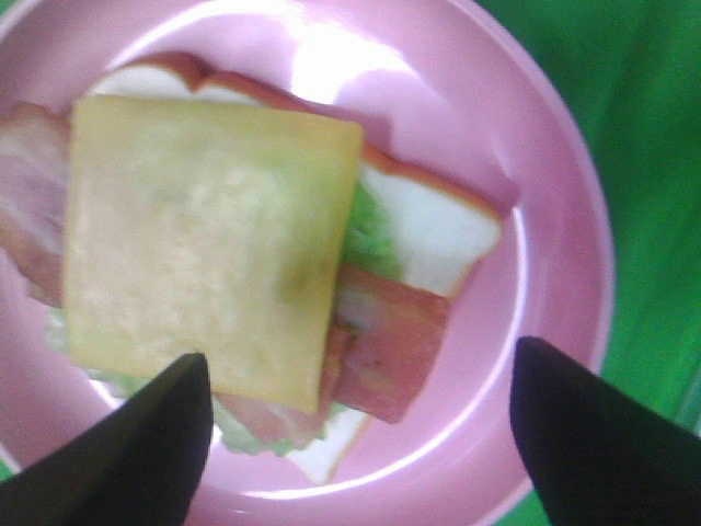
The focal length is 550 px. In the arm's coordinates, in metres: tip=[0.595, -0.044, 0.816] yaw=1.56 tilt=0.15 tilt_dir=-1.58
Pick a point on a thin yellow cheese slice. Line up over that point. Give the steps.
Thin yellow cheese slice: at (208, 208)
Spot straight below the gripper: (370, 294)
Offset right in the picture ~ -0.045 m
Offset up in the picture ~ 0.026 m
Picture right, in the arm's axes = (cos(yaw), sin(yaw)) = (cos(1.56), sin(1.56)) = (0.011, 1.000)
Picture up, in the arm's axes = (-sin(yaw), cos(yaw)) = (-1.000, 0.011)
Move = offset right * picture right + offset up * picture up = -0.045 * (0.011, 1.000) + 0.026 * (-1.000, 0.011) = (-0.026, -0.045) m
Target = tip + move = (0.595, -0.044) + (-0.026, -0.045) = (0.569, -0.089) m
Length of the move = sqrt((-0.026)**2 + (-0.045)**2) = 0.052 m
Lined up before moving (within 0.02 m)? 0.052 >= 0.02, so no
